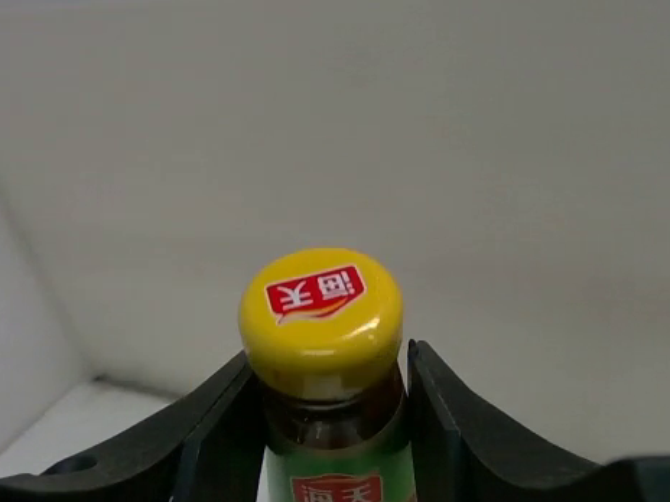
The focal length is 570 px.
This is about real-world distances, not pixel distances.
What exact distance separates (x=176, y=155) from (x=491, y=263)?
1.229ft

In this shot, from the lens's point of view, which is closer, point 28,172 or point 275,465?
point 275,465

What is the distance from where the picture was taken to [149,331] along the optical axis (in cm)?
85.5

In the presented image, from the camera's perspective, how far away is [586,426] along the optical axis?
637 millimetres

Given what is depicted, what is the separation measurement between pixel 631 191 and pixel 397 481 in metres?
0.456

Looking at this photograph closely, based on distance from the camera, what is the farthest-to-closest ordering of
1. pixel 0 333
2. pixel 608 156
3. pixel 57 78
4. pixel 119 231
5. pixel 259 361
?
1. pixel 0 333
2. pixel 119 231
3. pixel 57 78
4. pixel 608 156
5. pixel 259 361

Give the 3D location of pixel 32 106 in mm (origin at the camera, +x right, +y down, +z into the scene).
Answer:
(-370, -177, 721)

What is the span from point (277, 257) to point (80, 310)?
0.400 metres

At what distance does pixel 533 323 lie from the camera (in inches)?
23.65

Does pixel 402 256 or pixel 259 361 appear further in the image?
pixel 402 256

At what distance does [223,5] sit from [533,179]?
33.6cm

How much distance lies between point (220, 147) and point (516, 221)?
32.7cm

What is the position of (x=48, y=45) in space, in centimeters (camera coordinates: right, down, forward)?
(-32.1, -23.0, 66.2)

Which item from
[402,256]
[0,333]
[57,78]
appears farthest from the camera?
[0,333]

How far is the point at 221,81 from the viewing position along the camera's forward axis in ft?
1.964

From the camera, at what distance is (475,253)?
58.6 cm

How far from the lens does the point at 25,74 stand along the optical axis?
0.700m

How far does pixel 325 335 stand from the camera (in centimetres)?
11.2

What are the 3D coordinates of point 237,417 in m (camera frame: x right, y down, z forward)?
(-0.018, 0.030, 0.102)

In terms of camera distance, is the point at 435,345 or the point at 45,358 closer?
the point at 435,345

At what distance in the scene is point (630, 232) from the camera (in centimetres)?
51.5

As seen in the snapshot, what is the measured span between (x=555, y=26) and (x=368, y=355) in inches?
17.11

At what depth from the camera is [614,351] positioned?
0.579 m
